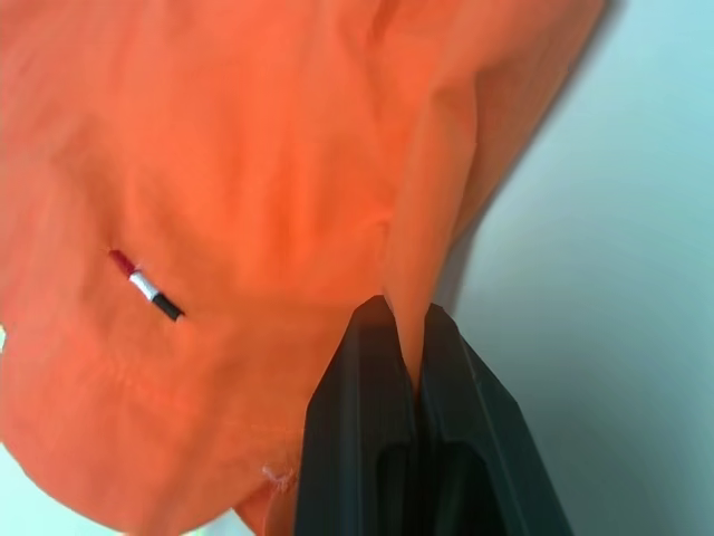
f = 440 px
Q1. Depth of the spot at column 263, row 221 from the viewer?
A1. 0.116 metres

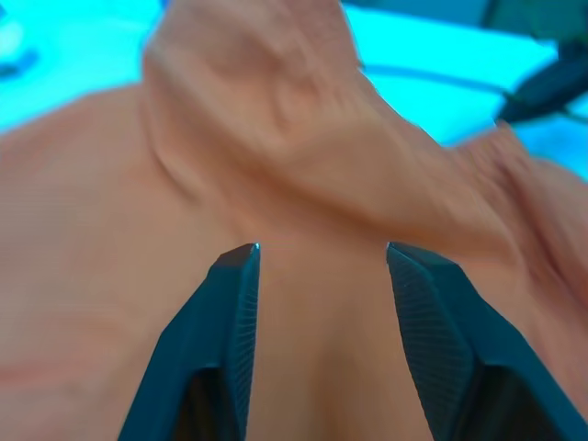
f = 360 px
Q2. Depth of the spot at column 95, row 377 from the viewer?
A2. 0.149 metres

